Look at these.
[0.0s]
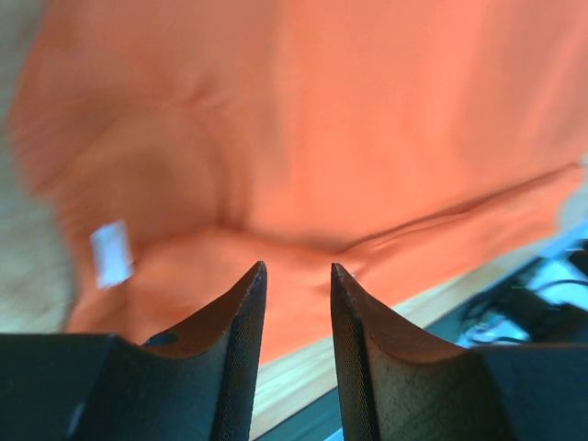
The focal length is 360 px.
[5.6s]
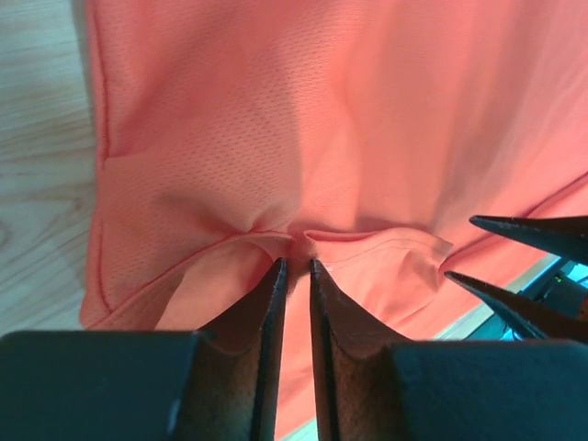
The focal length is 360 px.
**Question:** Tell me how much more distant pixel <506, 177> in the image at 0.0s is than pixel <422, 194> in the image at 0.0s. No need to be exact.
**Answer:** 3 in

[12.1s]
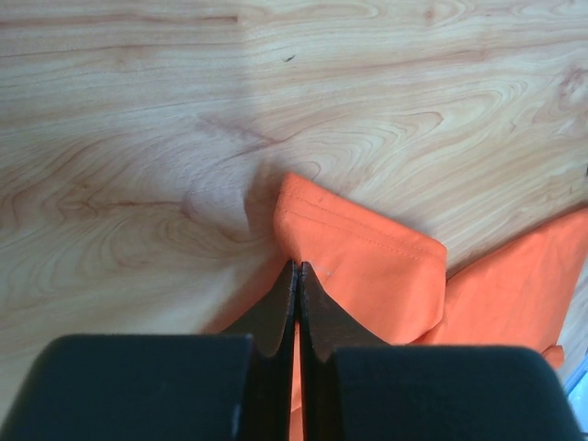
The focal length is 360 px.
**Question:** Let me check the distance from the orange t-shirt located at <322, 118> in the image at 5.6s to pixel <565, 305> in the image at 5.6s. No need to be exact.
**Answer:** 23 in

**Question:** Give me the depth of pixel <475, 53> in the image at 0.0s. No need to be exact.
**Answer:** 9 in

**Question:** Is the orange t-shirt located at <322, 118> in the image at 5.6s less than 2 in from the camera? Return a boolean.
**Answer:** false

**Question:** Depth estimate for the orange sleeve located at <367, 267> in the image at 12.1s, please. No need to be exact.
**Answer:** 8 in

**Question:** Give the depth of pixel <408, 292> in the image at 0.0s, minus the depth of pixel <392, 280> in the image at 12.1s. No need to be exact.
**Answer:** 6 in

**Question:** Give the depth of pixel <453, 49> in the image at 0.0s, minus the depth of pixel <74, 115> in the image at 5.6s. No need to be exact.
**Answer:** 5 in

